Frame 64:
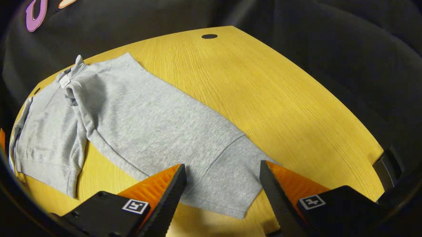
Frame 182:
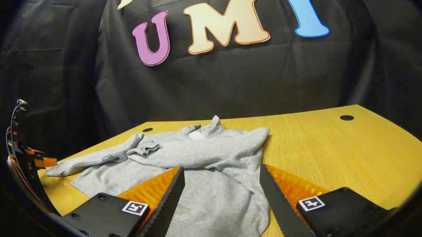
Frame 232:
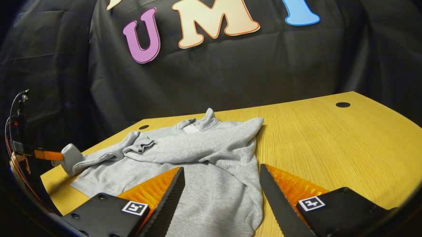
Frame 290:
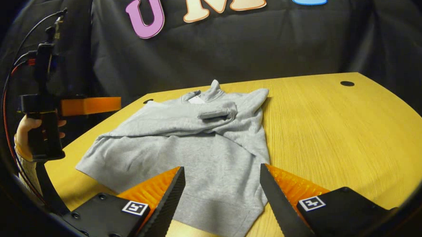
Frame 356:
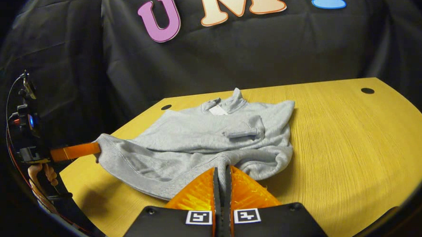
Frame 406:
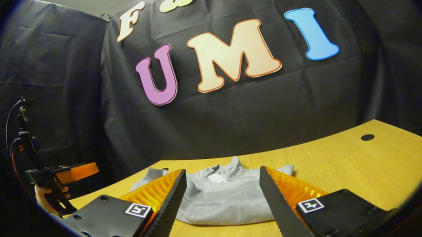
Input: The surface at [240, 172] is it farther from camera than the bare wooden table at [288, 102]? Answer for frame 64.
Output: Nope.
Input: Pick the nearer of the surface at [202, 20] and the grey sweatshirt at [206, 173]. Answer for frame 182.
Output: The grey sweatshirt at [206, 173].
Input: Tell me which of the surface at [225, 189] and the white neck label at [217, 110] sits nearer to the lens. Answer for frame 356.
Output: The surface at [225, 189].
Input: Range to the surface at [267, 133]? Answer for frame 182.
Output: 408mm.
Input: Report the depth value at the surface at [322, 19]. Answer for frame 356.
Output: 356mm.
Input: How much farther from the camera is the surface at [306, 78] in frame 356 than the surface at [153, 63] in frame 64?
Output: 176mm.
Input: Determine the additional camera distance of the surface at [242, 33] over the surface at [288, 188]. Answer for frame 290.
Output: 434mm.
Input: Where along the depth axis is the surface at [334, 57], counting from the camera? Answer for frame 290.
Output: 457mm.
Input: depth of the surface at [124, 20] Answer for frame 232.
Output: 644mm.
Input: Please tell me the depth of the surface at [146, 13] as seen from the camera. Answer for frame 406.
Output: 716mm.
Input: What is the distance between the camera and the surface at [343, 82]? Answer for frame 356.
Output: 427mm.
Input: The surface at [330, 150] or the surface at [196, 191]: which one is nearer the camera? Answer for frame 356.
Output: The surface at [196, 191].
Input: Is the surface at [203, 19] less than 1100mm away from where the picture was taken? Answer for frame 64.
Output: Yep.
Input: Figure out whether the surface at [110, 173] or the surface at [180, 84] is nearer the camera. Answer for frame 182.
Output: The surface at [110, 173].
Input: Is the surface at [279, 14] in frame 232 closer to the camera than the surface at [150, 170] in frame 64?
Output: Nope.
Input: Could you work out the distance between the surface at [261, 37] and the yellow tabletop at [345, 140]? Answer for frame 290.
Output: 536mm.
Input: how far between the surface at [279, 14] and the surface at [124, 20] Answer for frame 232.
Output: 878mm.
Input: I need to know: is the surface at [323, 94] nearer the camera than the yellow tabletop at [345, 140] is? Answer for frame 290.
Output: Nope.
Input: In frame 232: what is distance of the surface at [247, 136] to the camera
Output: 337mm.
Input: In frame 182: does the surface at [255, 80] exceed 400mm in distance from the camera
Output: Yep.
